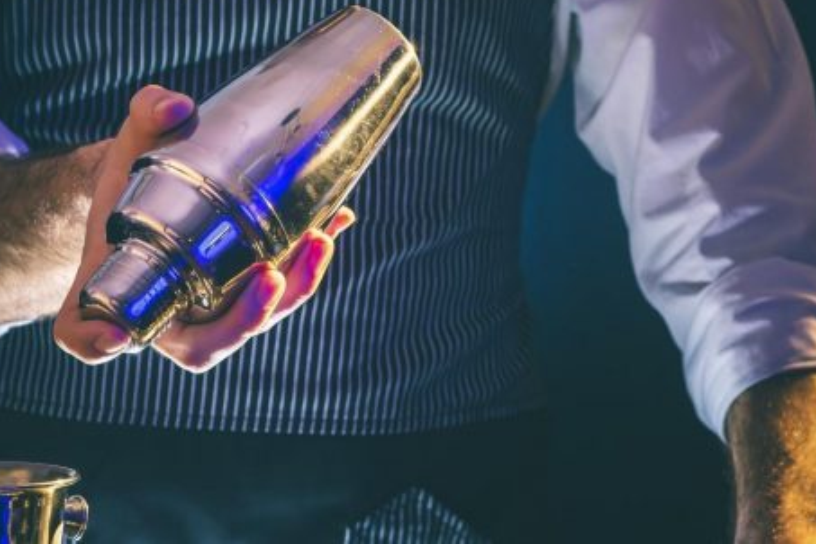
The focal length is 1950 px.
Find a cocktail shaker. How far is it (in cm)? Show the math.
Position in the image: (253, 173)
Edge pixels: (90, 317), (400, 33)
Span in pixels = √((400 − 90)² + (317 − 33)²) = 420 px
Real span ≈ 21.5 cm
Distance = focal length × real span ÷ span in pixels = 1950 × 21.5 ÷ 420 = 99.8 cm
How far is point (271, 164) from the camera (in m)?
0.993
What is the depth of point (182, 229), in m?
0.967
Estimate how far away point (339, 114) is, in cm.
103.3
